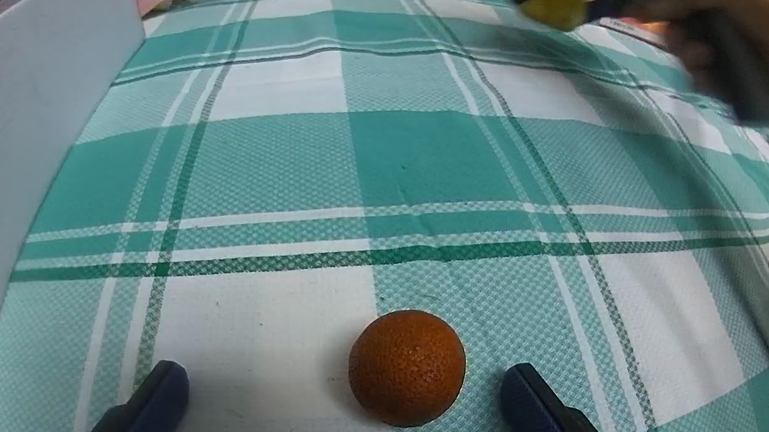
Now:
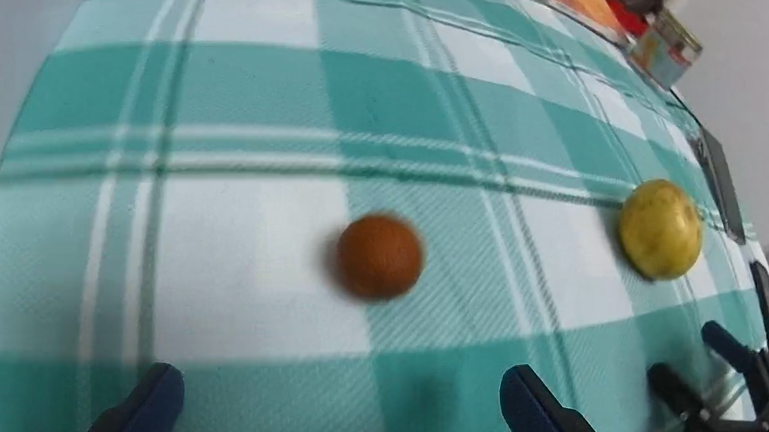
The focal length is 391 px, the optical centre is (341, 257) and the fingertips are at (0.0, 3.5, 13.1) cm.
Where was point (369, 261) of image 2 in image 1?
[390, 375]
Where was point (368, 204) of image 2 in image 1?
[401, 295]
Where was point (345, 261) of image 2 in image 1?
[361, 375]
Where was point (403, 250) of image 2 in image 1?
[435, 356]
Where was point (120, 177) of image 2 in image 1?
[122, 279]
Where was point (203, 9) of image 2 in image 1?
[223, 84]
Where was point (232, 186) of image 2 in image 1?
[238, 283]
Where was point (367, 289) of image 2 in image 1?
[387, 411]
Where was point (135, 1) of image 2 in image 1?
[157, 85]
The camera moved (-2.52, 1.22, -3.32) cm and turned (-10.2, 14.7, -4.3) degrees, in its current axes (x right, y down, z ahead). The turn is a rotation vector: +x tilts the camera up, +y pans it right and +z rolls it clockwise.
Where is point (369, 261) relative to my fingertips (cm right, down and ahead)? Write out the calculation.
Match in image 1: (390, 375)
Lens distortion: small
With the camera's turn undone = (390, 375) rotated by (10.2, -14.7, 4.3) degrees = (283, 302)
Shift in x = 283 − 369 = -86 px
Pixels from centre = 283 − 341 = -58 px
Depth = (focal length × move right − pixels from centre × move ahead) / shift = (391 × (-2.52) − (-58) × (-3.32)) / (-86) = (-985.32 − 192.56) / (-86) = -1177.88 / (-86) = 13.7 cm
Right of the camera = (x − centre x) × depth / focal length = (369 − 341) × 13.7 / 391 = 1.0 cm
Down from the camera = (y − centre y) × depth / focal length = (261 − 257) × 13.7 / 391 = 0.1 cm
Offset = (right, down, depth) − fingertips = (1.0, 0.1, 13.7) − (0.0, 3.5, 13.1) = (1.0, -3.4, 0.6) cm
Would closing now pinch that exact spot? no
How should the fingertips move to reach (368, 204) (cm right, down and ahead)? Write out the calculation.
Match in image 1: (401, 295)
Lens distortion: small
With the camera's turn undone = (401, 295) rotated by (10.2, -14.7, 4.3) degrees = (300, 225)
Shift in x = 300 − 368 = -68 px
Pixels from centre = 300 − 341 = -41 px
Depth = (focal length × move right − pixels from centre × move ahead) / shift = (391 × (-2.52) − (-41) × (-3.32)) / (-68) = (-985.32 − 136.12) / (-68) = -1121.44 / (-68) = 16.5 cm
Right of the camera = (x − centre x) × depth / focal length = (368 − 341) × 16.5 / 391 = 1.1 cm
Down from the camera = (y − centre y) × depth / focal length = (204 − 257) × 16.5 / 391 = -2.2 cm
Offset = (right, down, depth) − fingertips = (1.1, -2.2, 16.5) − (0.0, 3.5, 13.1) = (1.1, -5.7, 3.4) cm
Would closing now pinch that exact spot? no
